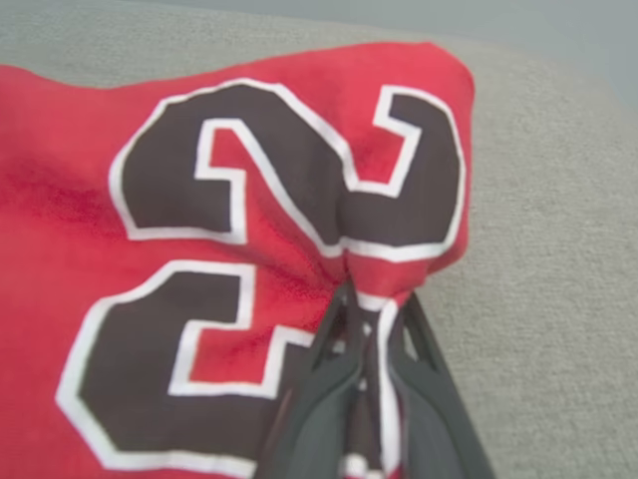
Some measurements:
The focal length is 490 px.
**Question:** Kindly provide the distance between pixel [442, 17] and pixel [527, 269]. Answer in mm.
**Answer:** 541 millimetres.

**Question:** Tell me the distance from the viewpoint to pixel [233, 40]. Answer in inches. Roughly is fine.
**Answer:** 11 inches.

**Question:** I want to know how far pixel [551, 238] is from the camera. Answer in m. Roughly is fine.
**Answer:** 0.19 metres.

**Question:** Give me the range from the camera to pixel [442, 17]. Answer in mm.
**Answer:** 622 millimetres.

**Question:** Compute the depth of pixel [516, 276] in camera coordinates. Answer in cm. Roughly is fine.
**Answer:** 17 centimetres.

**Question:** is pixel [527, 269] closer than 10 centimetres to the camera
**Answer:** No.

